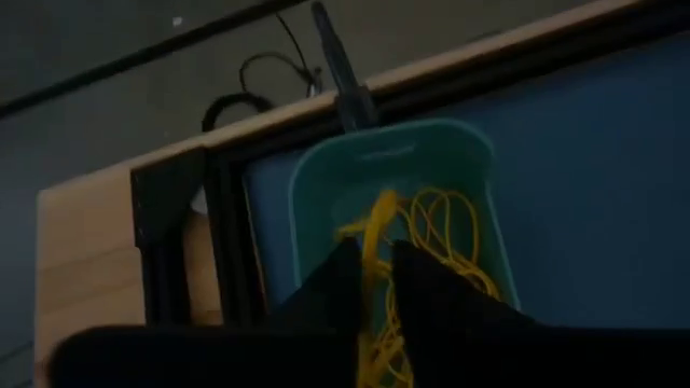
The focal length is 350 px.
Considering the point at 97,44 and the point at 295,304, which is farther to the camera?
the point at 97,44

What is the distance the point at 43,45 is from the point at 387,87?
2175 mm

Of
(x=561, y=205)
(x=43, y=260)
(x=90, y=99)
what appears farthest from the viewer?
(x=90, y=99)

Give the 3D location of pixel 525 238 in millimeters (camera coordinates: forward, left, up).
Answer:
(216, -110, -26)

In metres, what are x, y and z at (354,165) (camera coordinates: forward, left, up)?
(0.214, -0.004, 0.020)

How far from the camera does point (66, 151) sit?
1.472 meters

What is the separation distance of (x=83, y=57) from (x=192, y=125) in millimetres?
757

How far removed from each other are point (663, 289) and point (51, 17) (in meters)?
2.433

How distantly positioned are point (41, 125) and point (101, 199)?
1740 millimetres

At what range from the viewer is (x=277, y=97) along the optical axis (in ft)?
4.282

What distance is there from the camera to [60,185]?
0.307 m

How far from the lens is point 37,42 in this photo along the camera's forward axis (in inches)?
66.56

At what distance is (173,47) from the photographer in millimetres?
1498

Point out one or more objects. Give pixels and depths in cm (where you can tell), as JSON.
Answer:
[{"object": "green basket", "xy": [312, 178], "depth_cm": 20.6}, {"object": "yellow rubber band", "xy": [374, 221]}]

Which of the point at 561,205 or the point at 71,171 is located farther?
the point at 71,171

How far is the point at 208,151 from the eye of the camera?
25.9 centimetres

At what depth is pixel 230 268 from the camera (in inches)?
9.14

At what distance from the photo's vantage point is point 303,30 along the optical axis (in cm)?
136.3
